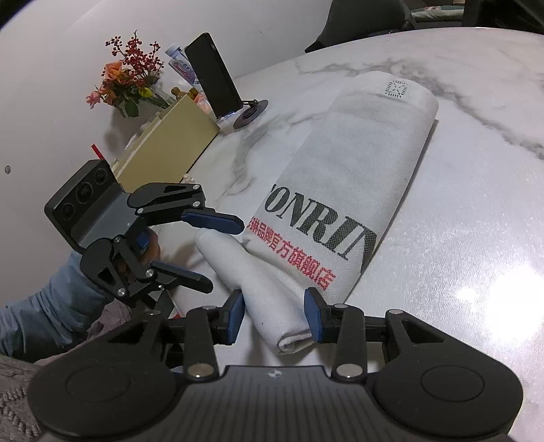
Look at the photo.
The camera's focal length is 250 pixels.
Checking the marble table at (476, 221) against the flower vase at (129, 82), the farther from the camera turns out to be the flower vase.
Checking the white shopping bag at (354, 177) against the yellow box at (170, 146), the farther from the camera turns out to be the yellow box.
Checking the tube at (258, 282) against the spot at (337, 100), the farther from the camera turns out to be the spot at (337, 100).
Checking the spot at (150, 221) against the stand at (247, 116), the farther from the camera turns out to be the stand at (247, 116).
Checking the spot at (103, 169) against the spot at (72, 132), the farther from the camera turns out to be the spot at (72, 132).
